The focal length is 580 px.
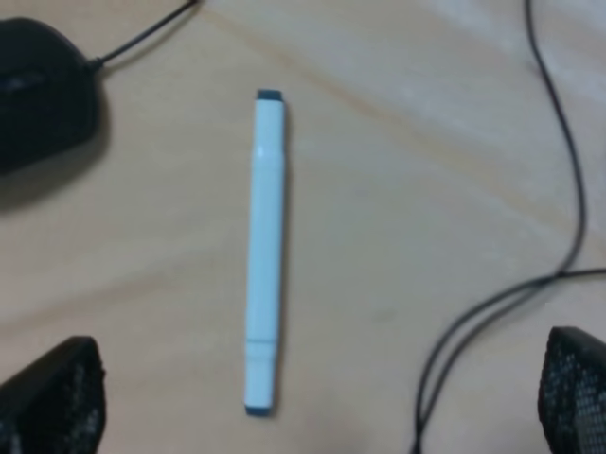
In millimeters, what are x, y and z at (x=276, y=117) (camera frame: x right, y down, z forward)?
(-13, -50, 263)

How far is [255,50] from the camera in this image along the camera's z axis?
268 millimetres

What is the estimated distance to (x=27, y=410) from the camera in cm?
8.3

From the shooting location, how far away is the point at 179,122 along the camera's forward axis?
0.267m

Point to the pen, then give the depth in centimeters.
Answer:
(264, 255), 26.7 centimeters

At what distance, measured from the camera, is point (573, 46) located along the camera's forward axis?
0.279m

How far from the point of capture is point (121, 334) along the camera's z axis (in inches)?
10.69

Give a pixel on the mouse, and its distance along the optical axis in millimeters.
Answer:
(43, 91), 252 millimeters

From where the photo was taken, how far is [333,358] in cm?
27.9

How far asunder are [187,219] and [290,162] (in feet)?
0.181

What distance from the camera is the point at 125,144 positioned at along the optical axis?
0.875 ft

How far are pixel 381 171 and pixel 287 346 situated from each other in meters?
0.095

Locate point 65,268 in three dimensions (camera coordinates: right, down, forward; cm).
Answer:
(-11.1, 1.9, 26.9)

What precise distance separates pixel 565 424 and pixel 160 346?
20.6 centimetres

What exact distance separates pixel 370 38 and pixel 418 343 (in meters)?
0.148

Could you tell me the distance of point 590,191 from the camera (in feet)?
0.929
